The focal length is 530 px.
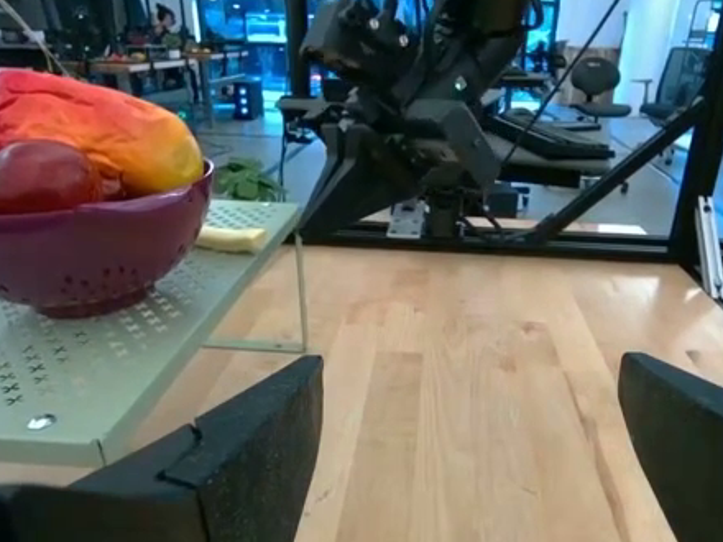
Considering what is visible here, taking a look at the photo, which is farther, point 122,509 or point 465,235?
point 465,235

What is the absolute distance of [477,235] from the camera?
0.801 meters

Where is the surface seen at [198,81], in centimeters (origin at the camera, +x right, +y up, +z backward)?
(-151.5, 178.0, -520.2)

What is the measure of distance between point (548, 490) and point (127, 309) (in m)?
0.303

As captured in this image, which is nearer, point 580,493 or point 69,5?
point 580,493

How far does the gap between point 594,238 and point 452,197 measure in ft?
0.778

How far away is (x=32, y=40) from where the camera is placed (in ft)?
14.580

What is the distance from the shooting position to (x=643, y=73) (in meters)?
4.642

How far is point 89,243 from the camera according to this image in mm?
246

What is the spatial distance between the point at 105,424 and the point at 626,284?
2.145 ft

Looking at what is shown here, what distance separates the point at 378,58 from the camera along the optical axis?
31.4 cm

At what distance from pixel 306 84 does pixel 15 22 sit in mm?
4422

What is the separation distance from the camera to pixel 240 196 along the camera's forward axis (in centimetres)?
69.0

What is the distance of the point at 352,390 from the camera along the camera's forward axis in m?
0.488

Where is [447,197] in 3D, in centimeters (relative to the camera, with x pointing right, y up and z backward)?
(13.1, 10.9, -79.1)

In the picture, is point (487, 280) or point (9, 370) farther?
point (487, 280)

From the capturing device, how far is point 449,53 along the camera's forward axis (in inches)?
13.08

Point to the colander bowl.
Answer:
(71,260)
